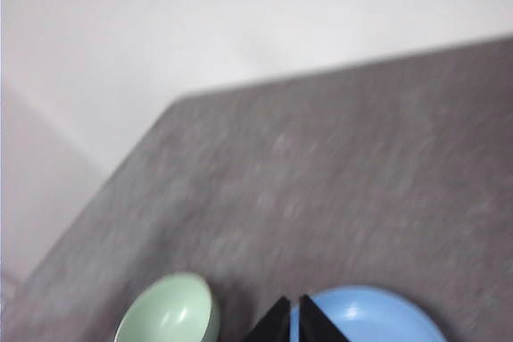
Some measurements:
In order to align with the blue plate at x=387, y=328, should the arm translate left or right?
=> right
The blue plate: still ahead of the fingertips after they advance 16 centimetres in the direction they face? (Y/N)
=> Y.
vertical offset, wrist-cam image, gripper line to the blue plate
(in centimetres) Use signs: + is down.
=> 17.7
